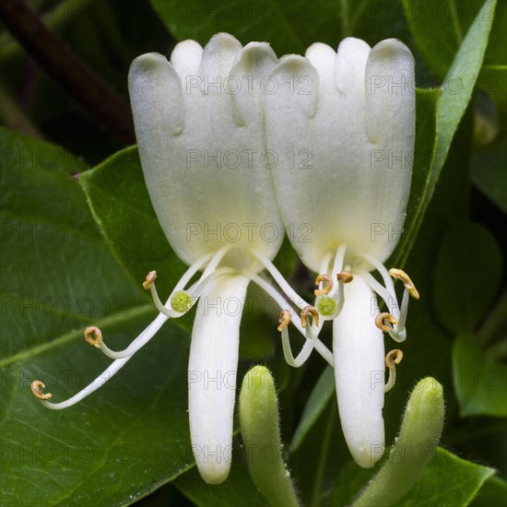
Judging by depth only, is the curled stamen filament at (102, 375) nearer to the viewer than the spot at (108, 103)? -> Yes.
Distance of the white petal at (344, 150) from the lens, in cm? -> 12.2
Let me know the depth of the spot at (442, 372). Use cm. -> 14.7
Find the real distance, not the image one, between the white petal at (344, 150) and the curled stamen filament at (102, 375). Use cm. -> 2.8
Let me know the depth of the spot at (264, 67). Use cm. -> 12.0
How much distance separates the camera from the spot at (205, 156), in cm? -> 12.4
